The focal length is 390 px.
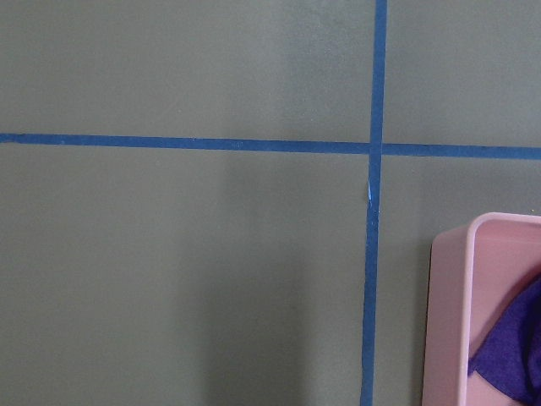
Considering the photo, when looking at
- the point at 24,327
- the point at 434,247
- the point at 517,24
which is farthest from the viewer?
the point at 24,327

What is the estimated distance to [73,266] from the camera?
0.356m

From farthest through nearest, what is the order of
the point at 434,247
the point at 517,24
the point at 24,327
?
1. the point at 24,327
2. the point at 517,24
3. the point at 434,247

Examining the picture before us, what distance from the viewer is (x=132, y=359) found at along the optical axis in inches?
13.44

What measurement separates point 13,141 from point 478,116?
42.4 centimetres

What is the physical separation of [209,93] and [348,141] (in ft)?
0.438

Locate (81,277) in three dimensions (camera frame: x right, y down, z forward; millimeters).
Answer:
(-172, 69, 354)

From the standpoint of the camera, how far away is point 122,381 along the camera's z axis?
340 mm

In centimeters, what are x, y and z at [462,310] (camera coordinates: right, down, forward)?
(11.0, 6.3, 22.4)

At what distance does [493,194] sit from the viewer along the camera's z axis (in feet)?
1.059

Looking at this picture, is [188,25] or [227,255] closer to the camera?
[227,255]

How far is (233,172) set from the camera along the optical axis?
0.348 m

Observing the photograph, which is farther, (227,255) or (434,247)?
(227,255)

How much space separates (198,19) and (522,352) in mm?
395

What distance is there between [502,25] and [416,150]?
0.131 m

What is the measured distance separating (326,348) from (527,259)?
0.177 meters

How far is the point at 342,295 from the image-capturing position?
0.329 metres

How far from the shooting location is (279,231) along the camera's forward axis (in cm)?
33.9

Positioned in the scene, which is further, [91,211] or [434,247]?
[91,211]

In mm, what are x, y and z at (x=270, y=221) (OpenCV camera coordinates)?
(-1, 17, 341)

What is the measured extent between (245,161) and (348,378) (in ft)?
0.667

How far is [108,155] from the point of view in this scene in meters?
0.362

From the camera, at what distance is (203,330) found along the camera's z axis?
338 millimetres
